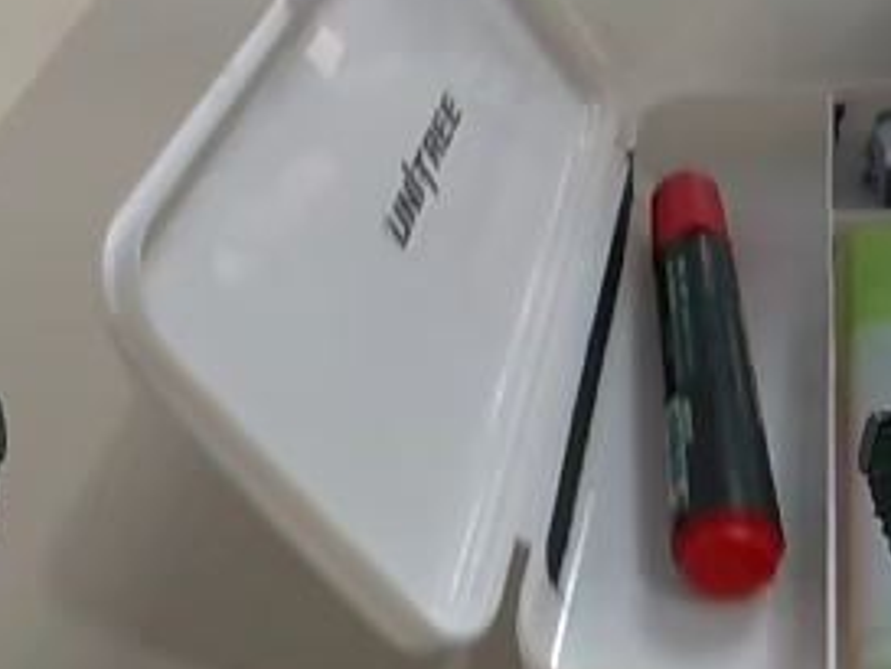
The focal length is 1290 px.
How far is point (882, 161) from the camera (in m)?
0.297
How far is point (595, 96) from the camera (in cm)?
31.0
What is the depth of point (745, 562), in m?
0.206
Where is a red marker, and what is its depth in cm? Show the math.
Position in the image: (722, 487)
Edge pixels: (665, 388), (757, 382)
Apparent span = √((757 - 665)² + (388 - 382)²) = 92 px
Physical span ≈ 1.6 cm
Depth = focal length × physical span / apparent span = 1290 × 1.6 / 92 = 22.4 cm
